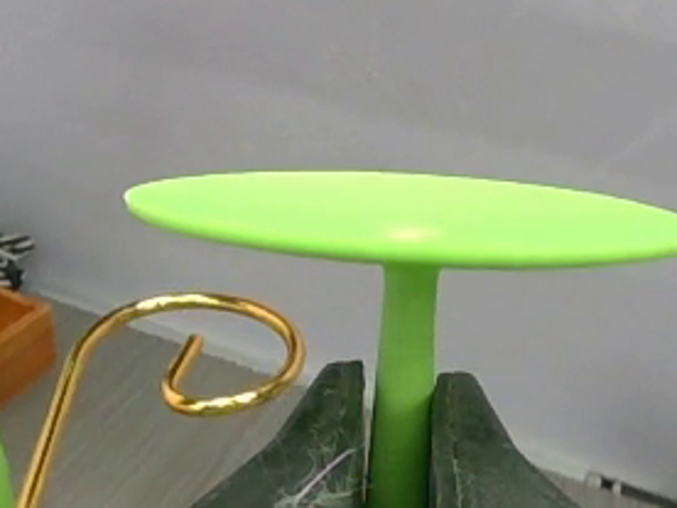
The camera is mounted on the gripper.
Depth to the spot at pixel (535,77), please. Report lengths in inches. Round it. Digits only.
22
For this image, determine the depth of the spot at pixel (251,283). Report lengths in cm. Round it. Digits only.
73
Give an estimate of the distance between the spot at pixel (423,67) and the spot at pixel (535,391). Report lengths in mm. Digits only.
237
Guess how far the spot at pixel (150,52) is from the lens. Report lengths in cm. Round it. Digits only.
69
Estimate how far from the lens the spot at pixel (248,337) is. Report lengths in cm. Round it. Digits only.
73
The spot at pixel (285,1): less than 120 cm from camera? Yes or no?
yes
